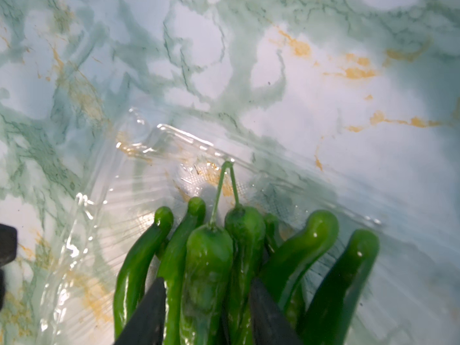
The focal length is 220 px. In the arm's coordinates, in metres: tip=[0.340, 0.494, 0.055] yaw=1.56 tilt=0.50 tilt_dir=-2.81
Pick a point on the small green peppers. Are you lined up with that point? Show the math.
Small green peppers: at (206, 264)
Going straight down, the gripper lands at: (200, 290)
Offset right in the picture ≈ 0.004 m
Offset up in the picture ≈ 0.011 m
Picture right, in the arm's axes = (cos(yaw), sin(yaw)) = (cos(1.56), sin(1.56)) = (0.011, 1.000)
Picture up, in the arm's axes = (-sin(yaw), cos(yaw)) = (-1.000, 0.011)
Move = offset right × picture right + offset up × picture up = 0.004 × (0.011, 1.000) + 0.011 × (-1.000, 0.011) = (-0.011, 0.004) m
Target = tip + move = (0.340, 0.494) + (-0.011, 0.004) = (0.329, 0.498) m
Distance to move = √((-0.011)² + 0.004²) = 0.012 m
Lined up (within 0.02 m)? 0.012 < 0.02, so yes
